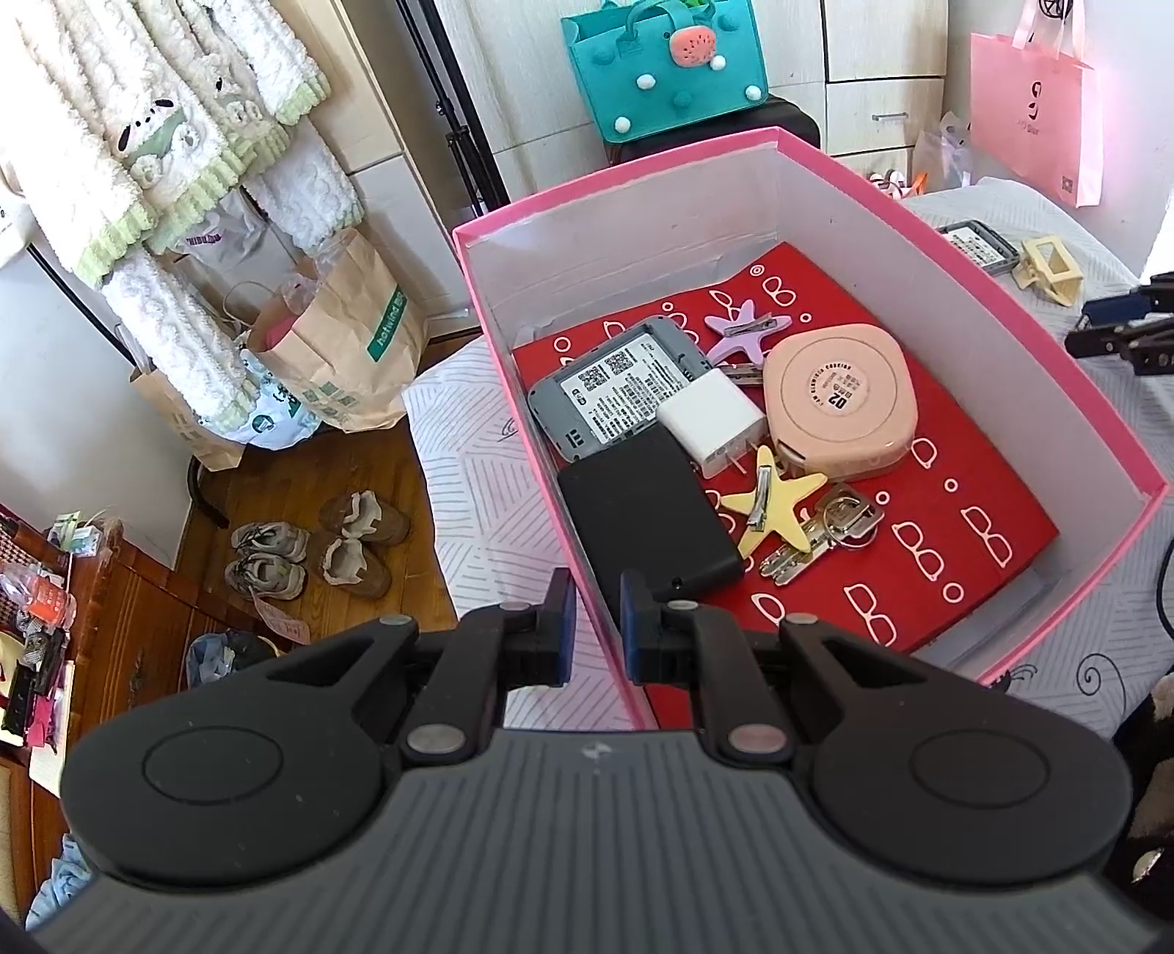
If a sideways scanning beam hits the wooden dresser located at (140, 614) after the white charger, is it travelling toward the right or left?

Left.

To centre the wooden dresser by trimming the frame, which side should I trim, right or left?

Right.

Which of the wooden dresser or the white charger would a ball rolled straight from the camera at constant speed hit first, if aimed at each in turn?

The white charger.

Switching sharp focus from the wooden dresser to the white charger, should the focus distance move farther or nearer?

Nearer.

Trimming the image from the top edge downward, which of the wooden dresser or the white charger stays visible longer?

The wooden dresser.

